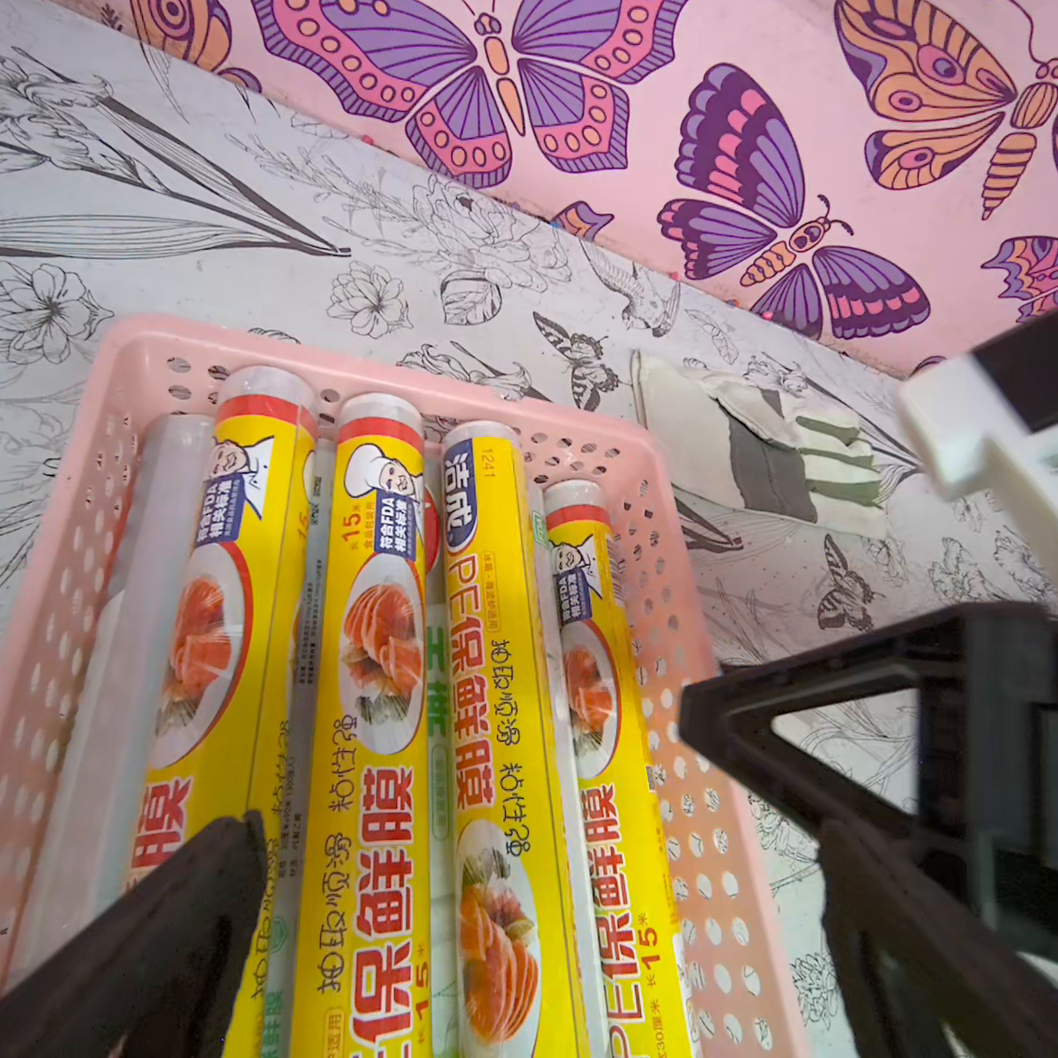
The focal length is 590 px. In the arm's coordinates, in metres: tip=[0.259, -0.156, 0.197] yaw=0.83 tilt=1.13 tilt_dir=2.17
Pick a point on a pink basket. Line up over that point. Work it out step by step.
Pink basket: at (162, 361)
Going straight down, the gripper lands at: (389, 901)
Gap right in the picture: about -0.113 m
Gap up in the picture: about 0.172 m
Picture right, in the arm's axes = (cos(yaw), sin(yaw)) = (cos(0.83), sin(0.83)) = (0.675, 0.738)
Picture up, in the arm's axes = (-sin(yaw), cos(yaw)) = (-0.738, 0.675)
Move = gap right * picture right + gap up * picture up = -0.113 * (0.675, 0.738) + 0.172 * (-0.738, 0.675) = (-0.203, 0.033) m
New position = tip + move = (0.259, -0.156) + (-0.203, 0.033) = (0.056, -0.123) m
Length of the move = sqrt((-0.203)^2 + 0.033^2) = 0.206 m
Lined up before moving (within 0.02 m)? 0.206 >= 0.02, so no
